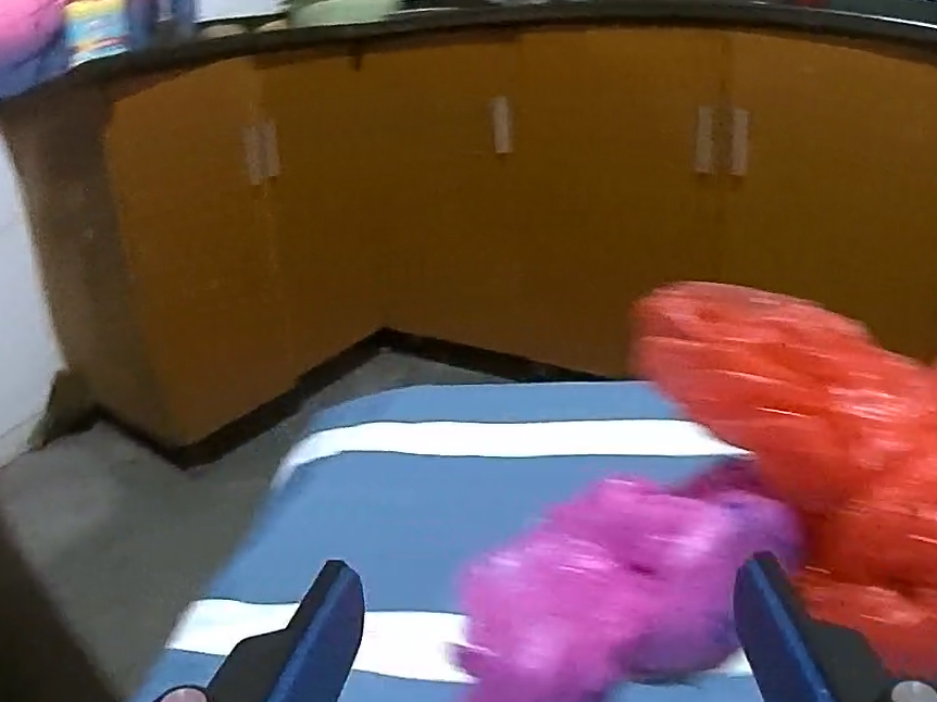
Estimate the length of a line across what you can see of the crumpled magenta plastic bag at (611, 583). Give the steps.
Real span: about 6.7 cm
Endpoints: (575, 495), (651, 679)
Apparent span = sqrt((651 - 575)^2 + (679 - 495)^2) = 199 px
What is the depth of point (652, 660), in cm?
19.8
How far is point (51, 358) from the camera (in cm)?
128.7
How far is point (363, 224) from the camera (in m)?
1.39
